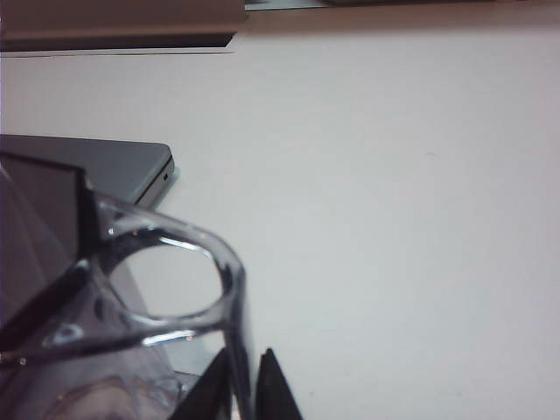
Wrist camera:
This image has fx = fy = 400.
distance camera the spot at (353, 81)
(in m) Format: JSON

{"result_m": 0.353}

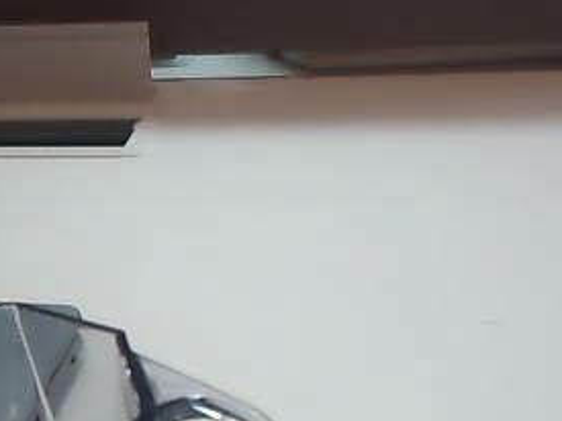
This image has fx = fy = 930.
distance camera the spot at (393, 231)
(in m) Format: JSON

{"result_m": 0.473}

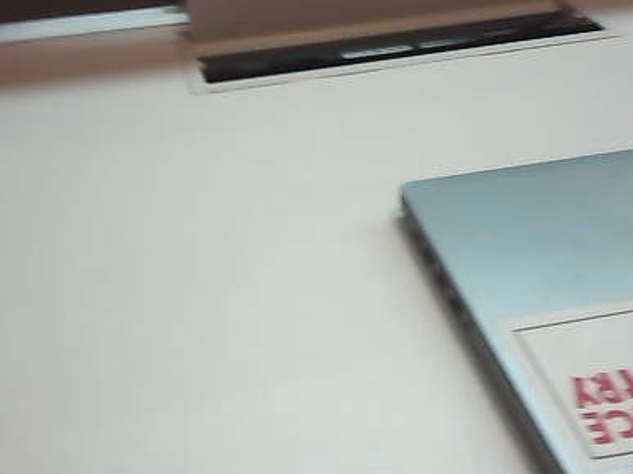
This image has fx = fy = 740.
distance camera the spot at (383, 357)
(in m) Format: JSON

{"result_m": 0.374}

